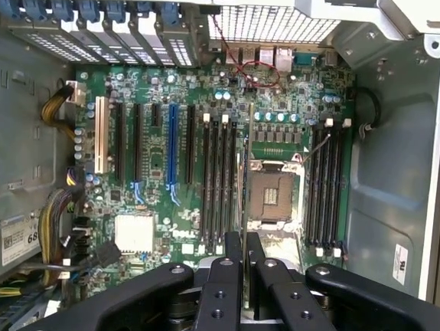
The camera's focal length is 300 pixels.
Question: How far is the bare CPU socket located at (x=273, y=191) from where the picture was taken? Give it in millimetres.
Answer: approximately 353 mm

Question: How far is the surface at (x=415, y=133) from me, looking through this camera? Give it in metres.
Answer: approximately 0.230 m

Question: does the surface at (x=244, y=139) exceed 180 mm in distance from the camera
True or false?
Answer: true

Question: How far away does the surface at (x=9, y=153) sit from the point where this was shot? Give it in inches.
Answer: approximately 10.0 in

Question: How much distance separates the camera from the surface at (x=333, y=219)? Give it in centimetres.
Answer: approximately 35.4 cm

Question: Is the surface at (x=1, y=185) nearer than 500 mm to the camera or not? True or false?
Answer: true

